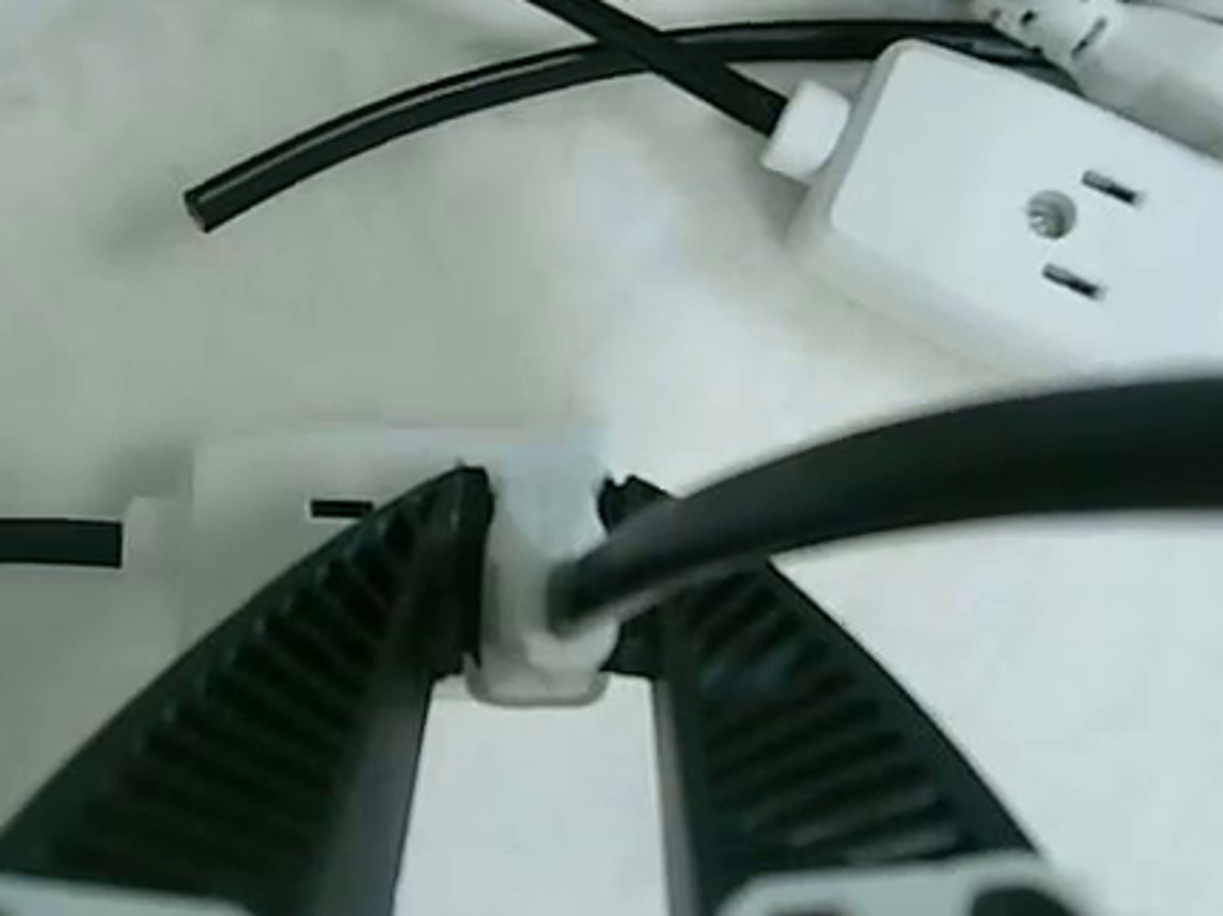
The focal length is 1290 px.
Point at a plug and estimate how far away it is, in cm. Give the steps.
Position in the image: (988, 209)
Endpoints: (956, 346), (1070, 95)
Size in pixels = sqrt((1070 - 956)**2 + (346 - 95)**2) = 276 px
Physical size ~ 3.0 cm
Distance = focal length * physical size / size in pixels = 1290 * 3.0 / 276 = 14.0 cm
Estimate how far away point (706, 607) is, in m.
0.109
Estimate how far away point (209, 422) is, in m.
0.153
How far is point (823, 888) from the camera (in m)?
0.078
